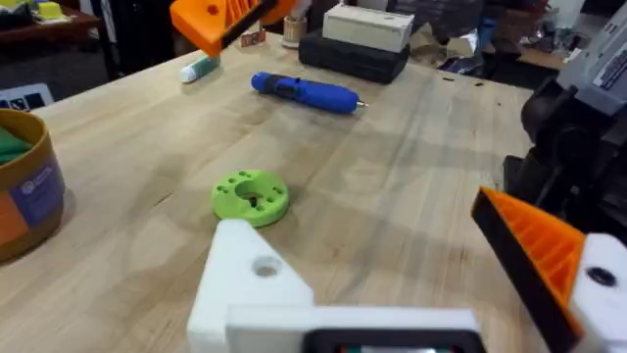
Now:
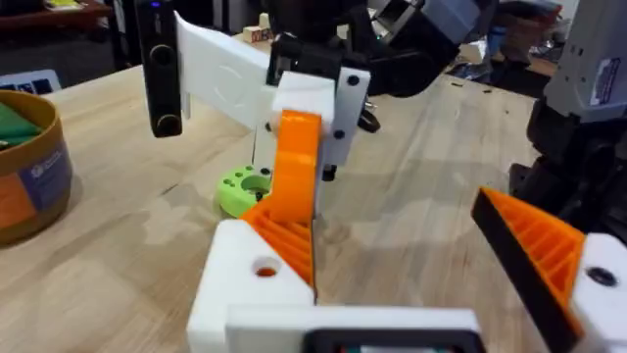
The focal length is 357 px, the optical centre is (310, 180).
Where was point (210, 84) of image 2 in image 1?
moved
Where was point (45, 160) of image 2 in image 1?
[36, 176]
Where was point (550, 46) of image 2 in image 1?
[540, 36]
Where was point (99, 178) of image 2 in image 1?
[93, 191]
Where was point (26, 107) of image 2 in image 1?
[14, 123]
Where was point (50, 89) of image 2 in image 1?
[42, 103]
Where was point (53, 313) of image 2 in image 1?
[51, 329]
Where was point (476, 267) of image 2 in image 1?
[473, 261]
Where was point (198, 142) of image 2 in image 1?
[191, 150]
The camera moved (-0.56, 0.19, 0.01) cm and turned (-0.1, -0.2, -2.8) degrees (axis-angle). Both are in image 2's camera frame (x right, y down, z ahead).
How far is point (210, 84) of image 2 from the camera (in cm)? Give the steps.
In image 1: it moved, so can't triangulate
Estimated depth: about 28.3 cm
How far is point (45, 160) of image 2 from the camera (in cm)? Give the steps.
In image 1: (36, 176)
Lens distortion: small
With the camera's turn undone = (36, 176) rotated by (0.1, 0.2, 2.8) degrees = (38, 162)
Parallax in x = 38 - 45 = -7 px, too small to triangulate
Estimated depth: about 31.9 cm
